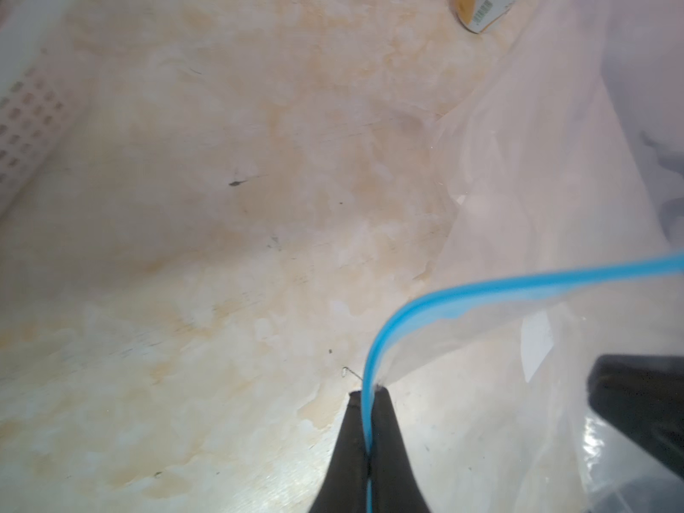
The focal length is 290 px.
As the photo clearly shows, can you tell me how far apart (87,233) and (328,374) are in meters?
0.21

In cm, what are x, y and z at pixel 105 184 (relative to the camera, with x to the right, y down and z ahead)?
(-17.8, -5.1, 23.2)

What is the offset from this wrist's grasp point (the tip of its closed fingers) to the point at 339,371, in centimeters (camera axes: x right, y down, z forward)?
(-0.8, 4.7, 16.0)

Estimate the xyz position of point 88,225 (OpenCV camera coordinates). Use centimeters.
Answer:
(-18.4, -2.2, 22.6)

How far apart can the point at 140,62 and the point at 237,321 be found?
0.22 m

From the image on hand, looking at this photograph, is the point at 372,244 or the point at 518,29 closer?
the point at 372,244

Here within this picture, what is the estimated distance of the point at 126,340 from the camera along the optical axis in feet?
0.73

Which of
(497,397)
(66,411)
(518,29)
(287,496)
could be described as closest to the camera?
(66,411)

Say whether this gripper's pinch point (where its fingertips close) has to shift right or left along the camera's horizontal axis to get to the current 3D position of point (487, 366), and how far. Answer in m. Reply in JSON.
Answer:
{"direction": "right", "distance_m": 0.146}

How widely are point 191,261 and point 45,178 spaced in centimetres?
11.0

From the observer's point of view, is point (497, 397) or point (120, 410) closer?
point (120, 410)

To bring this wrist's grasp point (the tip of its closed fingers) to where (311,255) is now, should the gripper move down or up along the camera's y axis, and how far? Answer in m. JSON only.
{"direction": "up", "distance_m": 0.049}

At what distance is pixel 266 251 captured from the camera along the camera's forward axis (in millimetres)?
254

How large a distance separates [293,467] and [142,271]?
18.3 cm

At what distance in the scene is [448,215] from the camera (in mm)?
305

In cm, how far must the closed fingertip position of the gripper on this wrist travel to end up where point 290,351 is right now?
16.2

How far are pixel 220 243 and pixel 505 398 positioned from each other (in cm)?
31.3

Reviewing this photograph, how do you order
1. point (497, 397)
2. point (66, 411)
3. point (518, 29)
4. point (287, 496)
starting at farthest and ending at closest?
point (518, 29) → point (497, 397) → point (287, 496) → point (66, 411)

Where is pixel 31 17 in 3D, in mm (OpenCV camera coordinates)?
(-141, -102, 139)

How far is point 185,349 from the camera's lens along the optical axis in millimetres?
231

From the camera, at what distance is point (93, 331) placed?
219mm

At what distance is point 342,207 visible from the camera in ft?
0.91

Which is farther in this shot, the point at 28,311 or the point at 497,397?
the point at 497,397

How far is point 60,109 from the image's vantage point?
0.742 ft

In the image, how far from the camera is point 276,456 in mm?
236

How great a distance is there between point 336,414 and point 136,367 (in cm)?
15.4

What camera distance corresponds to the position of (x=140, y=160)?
0.24 meters
